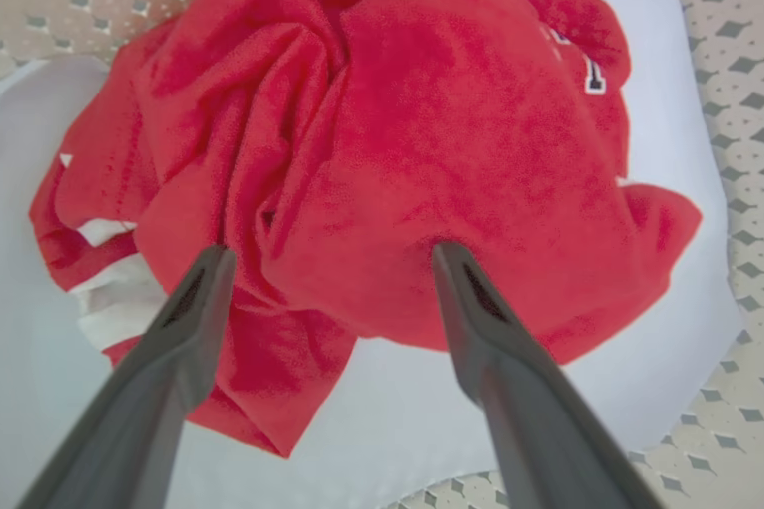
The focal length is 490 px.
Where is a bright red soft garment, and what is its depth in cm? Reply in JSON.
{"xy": [365, 113], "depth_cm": 11.3}
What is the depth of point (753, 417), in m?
0.151
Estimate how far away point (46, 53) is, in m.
0.153
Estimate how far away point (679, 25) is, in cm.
15.9
